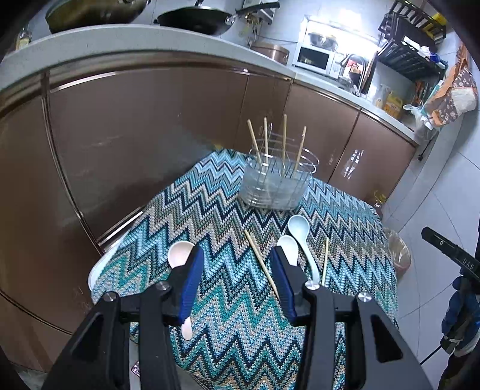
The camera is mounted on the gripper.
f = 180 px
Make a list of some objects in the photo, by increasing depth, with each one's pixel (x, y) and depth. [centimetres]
1. white spoon: [178, 253]; 26.8 cm
2. white spoon: [289, 244]; 32.9 cm
3. metal wire basket: [274, 181]; 36.0 cm
4. white spoon: [298, 226]; 37.0 cm
5. white microwave: [325, 62]; 107.7 cm
6. stainless steel pot: [280, 54]; 107.8 cm

